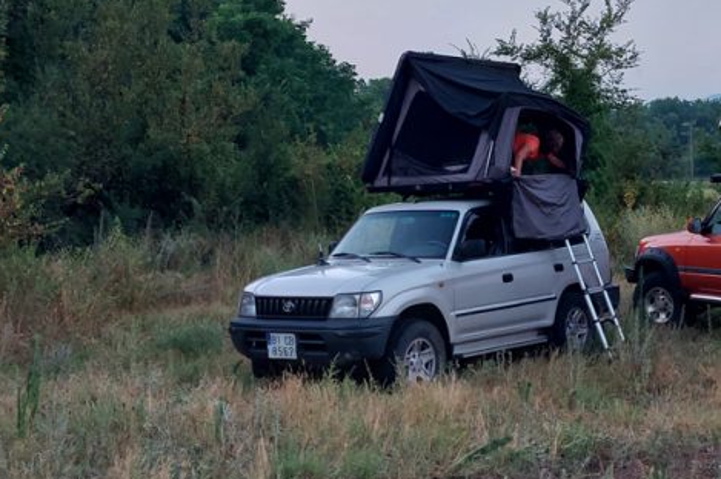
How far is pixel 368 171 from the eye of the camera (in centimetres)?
1184

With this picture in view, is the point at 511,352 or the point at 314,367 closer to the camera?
the point at 314,367

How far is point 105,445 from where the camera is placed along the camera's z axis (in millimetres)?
7320

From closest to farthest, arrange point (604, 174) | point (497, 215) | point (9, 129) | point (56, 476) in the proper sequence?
point (56, 476) → point (497, 215) → point (9, 129) → point (604, 174)

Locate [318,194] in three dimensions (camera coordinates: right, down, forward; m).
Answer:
(-0.78, -0.87, 21.45)

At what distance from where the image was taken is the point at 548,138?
11.7 meters

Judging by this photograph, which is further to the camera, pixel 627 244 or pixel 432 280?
pixel 627 244

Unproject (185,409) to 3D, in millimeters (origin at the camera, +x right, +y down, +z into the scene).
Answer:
(-1210, 1178, 8075)

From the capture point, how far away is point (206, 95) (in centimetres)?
2045

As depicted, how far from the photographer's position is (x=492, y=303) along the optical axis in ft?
33.7

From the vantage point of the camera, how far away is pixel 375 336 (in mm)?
9111

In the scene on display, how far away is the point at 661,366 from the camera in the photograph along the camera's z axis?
30.9ft

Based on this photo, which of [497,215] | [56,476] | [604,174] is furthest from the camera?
[604,174]

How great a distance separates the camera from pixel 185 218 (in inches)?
797

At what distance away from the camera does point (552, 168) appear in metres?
11.8

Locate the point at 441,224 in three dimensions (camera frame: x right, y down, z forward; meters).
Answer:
(0.77, -0.14, 10.52)

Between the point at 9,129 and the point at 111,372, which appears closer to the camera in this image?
the point at 111,372

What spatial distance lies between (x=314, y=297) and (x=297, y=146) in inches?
494

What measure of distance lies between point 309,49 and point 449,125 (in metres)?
27.8

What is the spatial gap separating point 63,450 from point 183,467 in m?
0.94

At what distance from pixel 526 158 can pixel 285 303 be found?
328cm

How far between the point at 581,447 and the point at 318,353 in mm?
2955

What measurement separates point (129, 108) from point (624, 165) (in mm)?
9783
